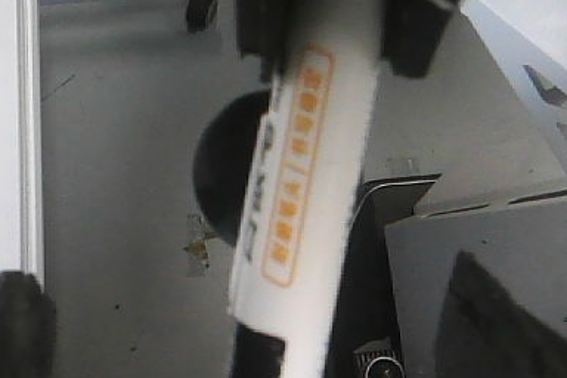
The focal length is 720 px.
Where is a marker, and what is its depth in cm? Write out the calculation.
Position in the image: (315, 124)
Opposite edges: (248, 183), (354, 203)
Size in the image = √((354 - 248)² + (203 - 183)²) = 108 px
Physical size ≈ 1.5 cm
Depth = focal length · physical size / size in the image = 720 · 1.5 / 108 = 10.0 cm
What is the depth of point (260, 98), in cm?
11.9
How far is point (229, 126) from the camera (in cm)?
12.0
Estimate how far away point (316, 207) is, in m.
0.097
